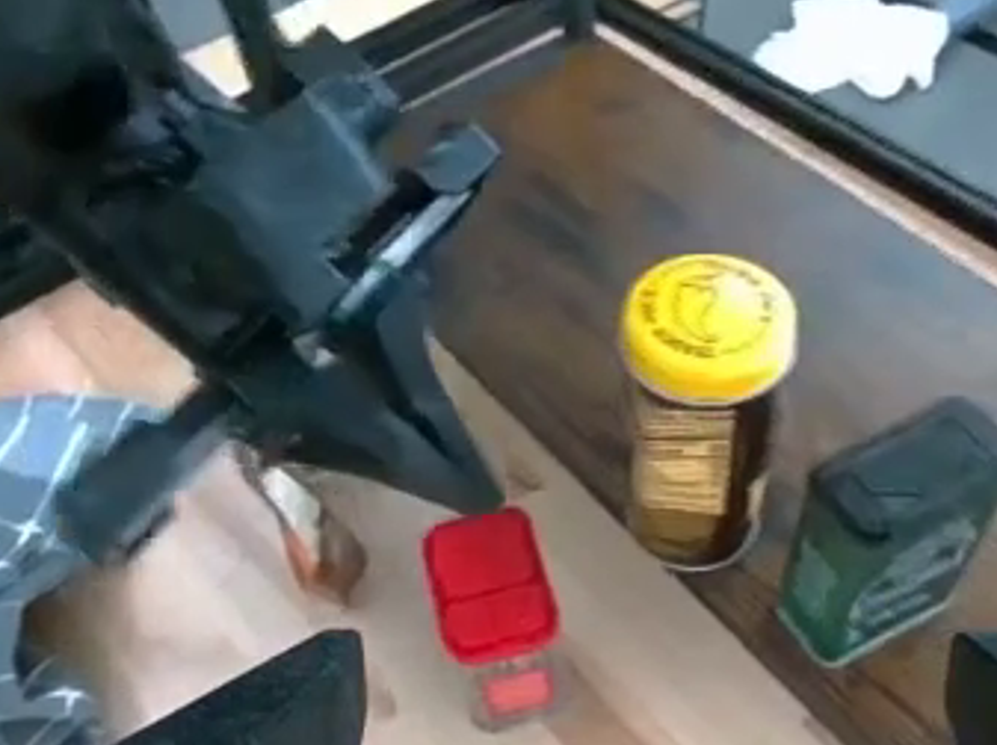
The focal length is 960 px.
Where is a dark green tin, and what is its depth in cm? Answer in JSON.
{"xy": [894, 533], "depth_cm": 26.0}
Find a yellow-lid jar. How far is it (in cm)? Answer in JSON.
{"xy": [702, 412], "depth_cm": 28.2}
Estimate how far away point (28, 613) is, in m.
0.485
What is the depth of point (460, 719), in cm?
44.0
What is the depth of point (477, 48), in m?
0.727
